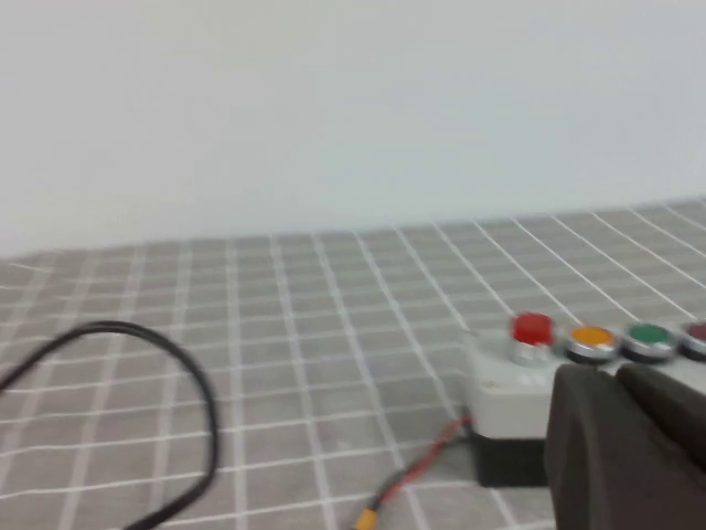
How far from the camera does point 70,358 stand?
56.5 cm

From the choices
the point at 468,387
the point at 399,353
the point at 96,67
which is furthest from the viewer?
the point at 96,67

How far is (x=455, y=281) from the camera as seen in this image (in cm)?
66.3

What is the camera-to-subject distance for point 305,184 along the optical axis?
2.532ft

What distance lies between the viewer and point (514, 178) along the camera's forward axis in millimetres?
803

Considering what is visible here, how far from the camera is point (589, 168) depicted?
31.89 inches

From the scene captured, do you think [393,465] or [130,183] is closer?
[393,465]

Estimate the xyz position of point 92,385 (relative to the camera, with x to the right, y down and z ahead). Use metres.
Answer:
(-0.198, 0.088, 0.524)

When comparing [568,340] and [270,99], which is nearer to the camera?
[568,340]

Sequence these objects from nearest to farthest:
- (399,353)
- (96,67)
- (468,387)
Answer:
(468,387) → (399,353) → (96,67)

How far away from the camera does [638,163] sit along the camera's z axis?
816mm

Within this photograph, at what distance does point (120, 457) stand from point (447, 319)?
0.29 metres

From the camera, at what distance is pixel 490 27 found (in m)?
0.73

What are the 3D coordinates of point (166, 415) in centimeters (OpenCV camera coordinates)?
(-12.9, 10.2, 48.1)

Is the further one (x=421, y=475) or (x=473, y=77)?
(x=473, y=77)

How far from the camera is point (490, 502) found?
1.246 ft

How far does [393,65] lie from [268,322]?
0.32m

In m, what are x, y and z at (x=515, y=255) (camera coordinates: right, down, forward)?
(0.180, -0.019, 0.712)

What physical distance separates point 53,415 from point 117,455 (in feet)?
0.26

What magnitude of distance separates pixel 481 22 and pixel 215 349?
17.68 inches

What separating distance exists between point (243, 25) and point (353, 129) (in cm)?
15.9

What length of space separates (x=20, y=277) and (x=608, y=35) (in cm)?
69.4

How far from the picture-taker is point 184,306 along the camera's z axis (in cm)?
63.9
